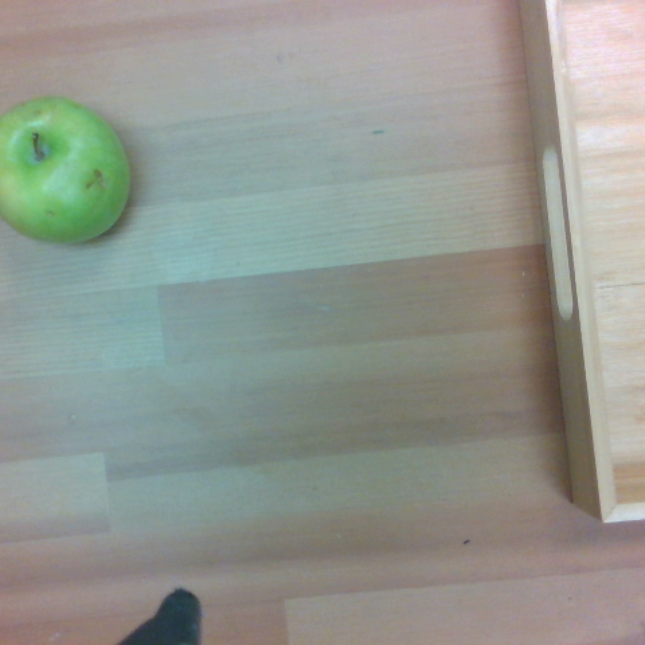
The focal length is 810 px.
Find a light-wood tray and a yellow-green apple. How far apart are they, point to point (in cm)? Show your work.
Light-wood tray: at (561, 268), depth ≈ 41.6 cm
Yellow-green apple: at (57, 171), depth ≈ 38.7 cm
Difference across the image ≈ 25.3 cm
Depth difference = 41.6 − 38.7 = 2.9 cm
Straight-line distance = √(difference across the image² + depth difference²) = √(25.3² + 2.9²) = 25.5 cm
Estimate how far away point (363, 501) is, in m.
0.436
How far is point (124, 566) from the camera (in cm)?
43.9
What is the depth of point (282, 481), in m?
0.438
